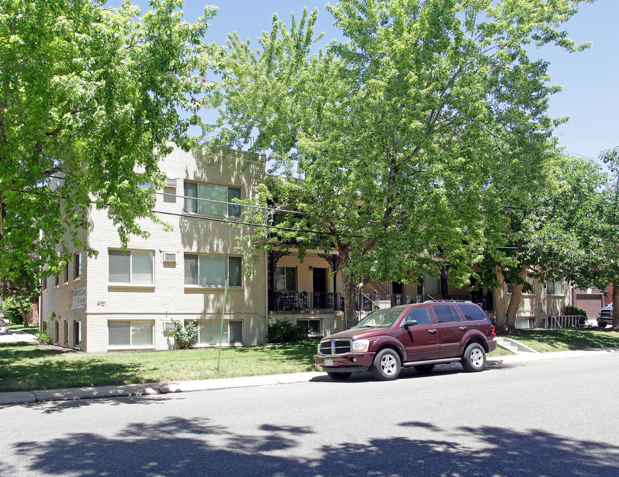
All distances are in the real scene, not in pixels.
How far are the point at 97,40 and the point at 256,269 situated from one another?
1440 centimetres

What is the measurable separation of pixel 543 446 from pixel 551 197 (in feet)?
71.8

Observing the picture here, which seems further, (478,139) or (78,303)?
(78,303)

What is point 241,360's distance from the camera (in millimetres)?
17188

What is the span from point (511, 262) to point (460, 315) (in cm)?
680

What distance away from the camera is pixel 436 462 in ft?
19.1

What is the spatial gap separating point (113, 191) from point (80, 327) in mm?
12488

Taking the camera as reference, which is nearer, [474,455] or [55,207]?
[474,455]

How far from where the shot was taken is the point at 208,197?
23.2 m

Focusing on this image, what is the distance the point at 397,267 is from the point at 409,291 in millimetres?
16559

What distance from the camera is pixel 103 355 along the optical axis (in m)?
18.9

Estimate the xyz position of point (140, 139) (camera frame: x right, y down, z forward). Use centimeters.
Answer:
(-358, -211, 1150)

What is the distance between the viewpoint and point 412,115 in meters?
15.9

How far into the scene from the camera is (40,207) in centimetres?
1169

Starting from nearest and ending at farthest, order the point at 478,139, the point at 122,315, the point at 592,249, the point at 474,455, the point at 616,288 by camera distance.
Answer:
1. the point at 474,455
2. the point at 478,139
3. the point at 122,315
4. the point at 592,249
5. the point at 616,288

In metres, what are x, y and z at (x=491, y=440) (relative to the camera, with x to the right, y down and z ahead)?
(2.26, 2.52, 6.72)

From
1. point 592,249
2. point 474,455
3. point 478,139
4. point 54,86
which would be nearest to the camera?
point 474,455

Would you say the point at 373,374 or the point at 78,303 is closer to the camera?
the point at 373,374

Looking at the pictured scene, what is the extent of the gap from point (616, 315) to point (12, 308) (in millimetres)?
52494

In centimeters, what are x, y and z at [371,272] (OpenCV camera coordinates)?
(195, 107, 1695)

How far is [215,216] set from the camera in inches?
907

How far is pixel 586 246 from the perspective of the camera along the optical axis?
24.9 m

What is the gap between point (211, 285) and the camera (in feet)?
75.1
